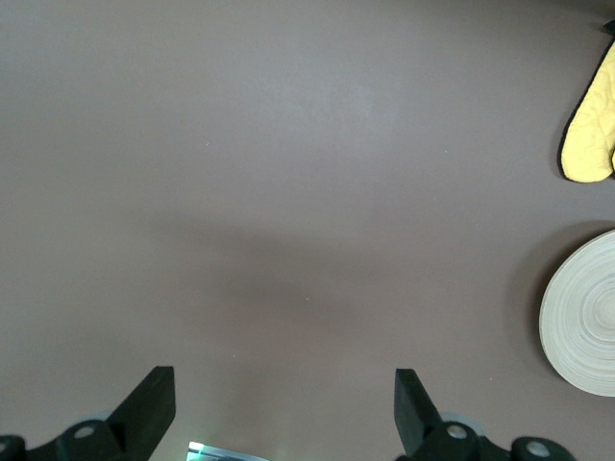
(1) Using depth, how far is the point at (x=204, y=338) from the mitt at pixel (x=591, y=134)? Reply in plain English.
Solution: The segment joining the point at (x=204, y=338) and the mitt at pixel (x=591, y=134) has a length of 70.5 centimetres.
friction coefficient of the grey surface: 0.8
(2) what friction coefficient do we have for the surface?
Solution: 0.8
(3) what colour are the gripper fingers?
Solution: black
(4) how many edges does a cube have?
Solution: A cube has 12 edges.
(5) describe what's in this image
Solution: A wrist camera view of a plain grey surface with a round ridged disc and part of a padded mitt-like item at the right, and two gripper fingers at the bottom edge.
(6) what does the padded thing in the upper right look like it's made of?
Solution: quilted fabric
